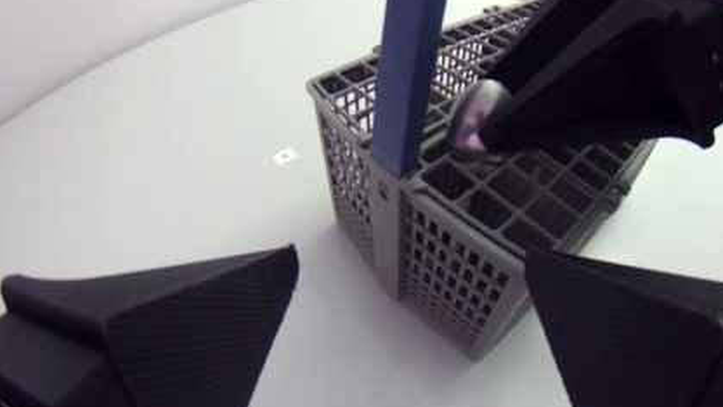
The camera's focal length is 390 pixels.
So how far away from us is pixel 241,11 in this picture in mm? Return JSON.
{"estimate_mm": 543}

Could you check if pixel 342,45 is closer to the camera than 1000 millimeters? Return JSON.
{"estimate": true}

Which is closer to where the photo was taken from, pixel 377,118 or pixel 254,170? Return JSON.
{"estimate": "pixel 377,118"}

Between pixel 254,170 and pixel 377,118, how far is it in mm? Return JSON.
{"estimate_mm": 208}

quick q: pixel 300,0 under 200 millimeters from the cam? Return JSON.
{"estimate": false}

